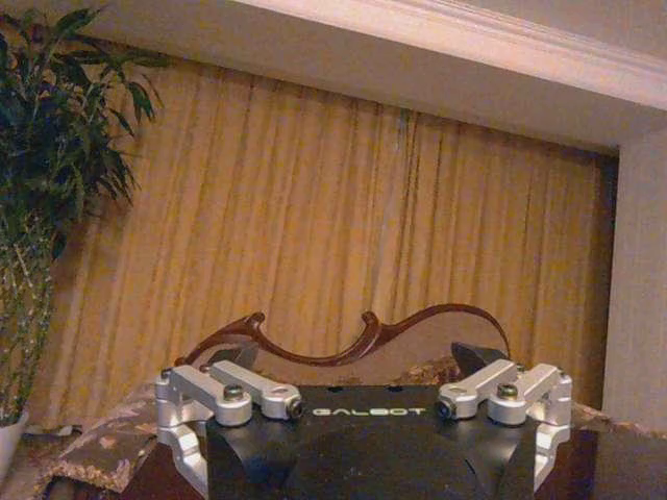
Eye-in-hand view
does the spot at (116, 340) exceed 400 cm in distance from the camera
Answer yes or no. No.
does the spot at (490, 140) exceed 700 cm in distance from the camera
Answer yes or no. No.
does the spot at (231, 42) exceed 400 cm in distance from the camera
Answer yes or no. No.
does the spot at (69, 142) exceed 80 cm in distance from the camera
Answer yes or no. Yes.
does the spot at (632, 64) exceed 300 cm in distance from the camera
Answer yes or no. No.
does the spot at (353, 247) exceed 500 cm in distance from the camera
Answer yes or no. No.
